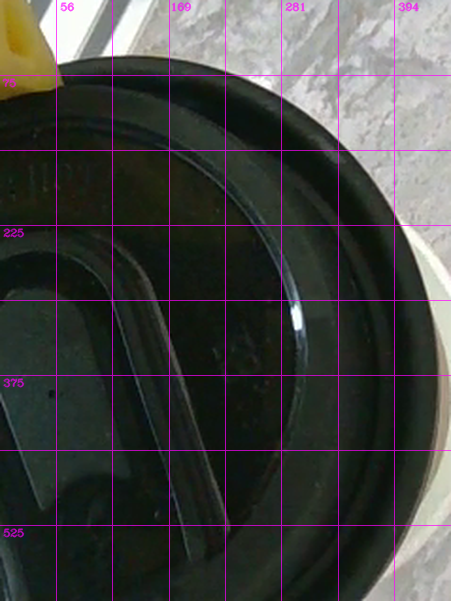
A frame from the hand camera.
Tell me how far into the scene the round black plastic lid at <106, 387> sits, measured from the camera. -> 8.4 cm
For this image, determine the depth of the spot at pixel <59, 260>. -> 8.9 cm
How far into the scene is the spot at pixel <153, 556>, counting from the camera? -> 7.8 cm
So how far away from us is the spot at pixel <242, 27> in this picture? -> 28.5 cm
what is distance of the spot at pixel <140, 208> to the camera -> 8.7 cm
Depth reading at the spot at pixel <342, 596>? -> 8.4 cm
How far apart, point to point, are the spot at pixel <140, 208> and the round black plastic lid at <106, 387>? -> 2.1 cm
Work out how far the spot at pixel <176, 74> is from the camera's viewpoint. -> 10.1 cm
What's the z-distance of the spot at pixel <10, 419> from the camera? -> 8.7 cm
